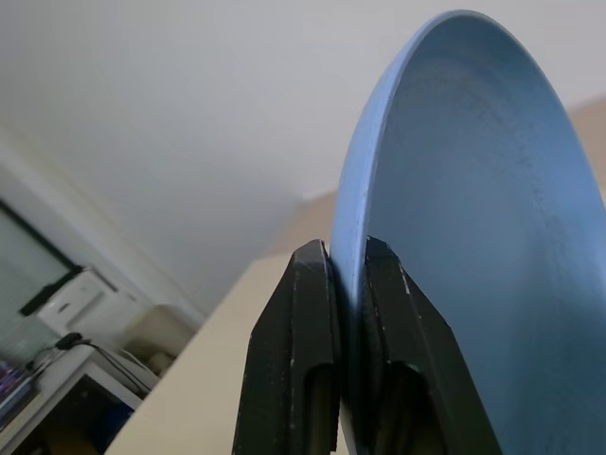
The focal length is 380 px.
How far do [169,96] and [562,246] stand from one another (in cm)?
81.6

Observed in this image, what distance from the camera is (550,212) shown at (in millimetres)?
191

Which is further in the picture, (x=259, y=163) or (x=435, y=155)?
(x=259, y=163)

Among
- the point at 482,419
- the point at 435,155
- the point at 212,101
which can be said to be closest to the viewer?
the point at 482,419

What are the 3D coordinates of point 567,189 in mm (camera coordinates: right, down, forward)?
(137, -19, 189)

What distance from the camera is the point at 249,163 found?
2.801 ft

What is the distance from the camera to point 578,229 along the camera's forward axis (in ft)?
0.621

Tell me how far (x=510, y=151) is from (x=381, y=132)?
0.131 meters

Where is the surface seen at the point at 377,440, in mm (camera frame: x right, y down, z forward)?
(14, 37, 65)

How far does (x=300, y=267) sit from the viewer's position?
75 millimetres

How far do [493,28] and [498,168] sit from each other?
0.064 meters

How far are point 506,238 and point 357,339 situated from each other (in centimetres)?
14.4

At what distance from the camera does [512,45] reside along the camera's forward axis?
146mm

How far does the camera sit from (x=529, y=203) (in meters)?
0.189

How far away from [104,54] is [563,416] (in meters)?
0.975

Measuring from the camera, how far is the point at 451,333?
0.065 metres

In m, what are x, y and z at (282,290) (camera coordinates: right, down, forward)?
(-0.003, 0.012, 0.073)

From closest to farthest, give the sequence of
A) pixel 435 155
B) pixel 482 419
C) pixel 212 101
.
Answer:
pixel 482 419 → pixel 435 155 → pixel 212 101

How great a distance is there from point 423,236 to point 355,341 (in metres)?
0.077

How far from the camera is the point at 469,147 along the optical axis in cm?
15.9

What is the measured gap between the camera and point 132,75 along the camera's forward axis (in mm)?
829

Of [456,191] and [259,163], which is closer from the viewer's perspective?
[456,191]

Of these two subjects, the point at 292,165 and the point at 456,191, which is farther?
the point at 292,165
